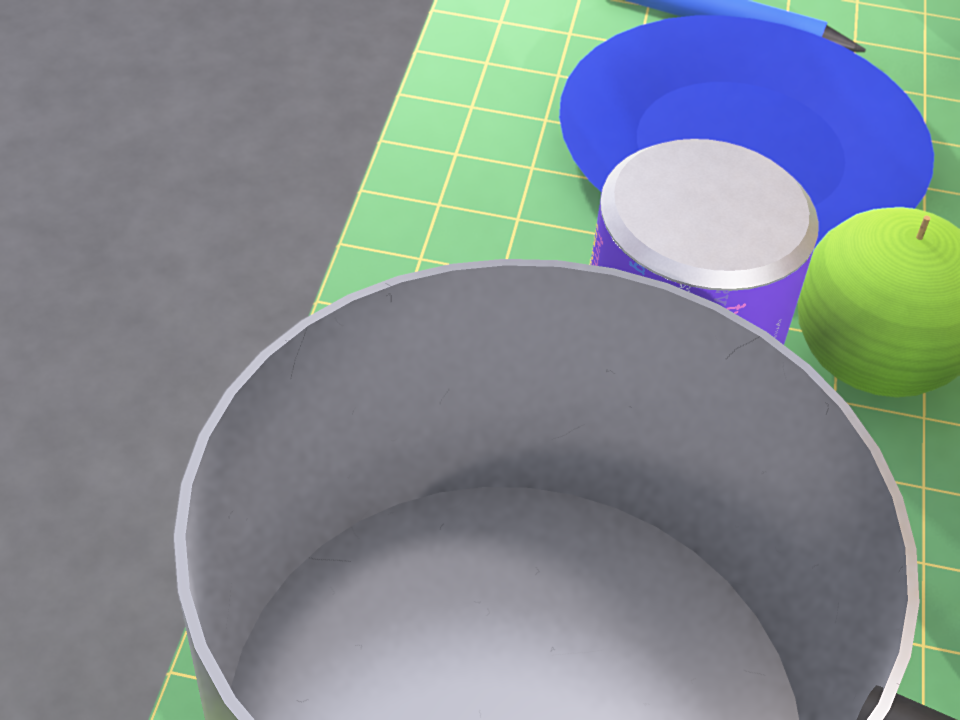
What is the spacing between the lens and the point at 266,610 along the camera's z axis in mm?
506

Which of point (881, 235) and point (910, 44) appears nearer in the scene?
point (881, 235)

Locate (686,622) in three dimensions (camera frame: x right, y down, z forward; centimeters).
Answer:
(7.1, 9.1, 51.3)

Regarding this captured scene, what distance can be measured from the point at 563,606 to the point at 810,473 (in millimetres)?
104

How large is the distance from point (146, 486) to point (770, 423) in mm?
1273

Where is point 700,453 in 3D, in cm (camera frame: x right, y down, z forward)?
(7.4, 3.2, 50.1)

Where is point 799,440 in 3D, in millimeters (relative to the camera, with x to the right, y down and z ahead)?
(99, 25, 458)

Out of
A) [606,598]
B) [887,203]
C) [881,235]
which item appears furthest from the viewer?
[887,203]

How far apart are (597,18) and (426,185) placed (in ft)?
0.52

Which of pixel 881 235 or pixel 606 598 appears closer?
pixel 606 598

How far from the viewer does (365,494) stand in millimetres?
524

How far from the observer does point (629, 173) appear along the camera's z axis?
507 mm

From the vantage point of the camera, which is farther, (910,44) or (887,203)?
(910,44)

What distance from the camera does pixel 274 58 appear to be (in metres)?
2.18

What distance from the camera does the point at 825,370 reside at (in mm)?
602

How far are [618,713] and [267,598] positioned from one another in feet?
0.41

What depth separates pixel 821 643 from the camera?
470mm

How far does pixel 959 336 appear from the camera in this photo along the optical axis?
1.806 feet

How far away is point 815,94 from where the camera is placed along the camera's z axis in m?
0.71

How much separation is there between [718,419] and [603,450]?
0.175 feet

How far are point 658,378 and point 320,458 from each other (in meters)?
0.12

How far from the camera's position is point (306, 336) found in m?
0.45

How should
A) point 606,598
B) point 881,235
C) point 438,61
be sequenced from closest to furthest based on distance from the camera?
point 606,598 < point 881,235 < point 438,61
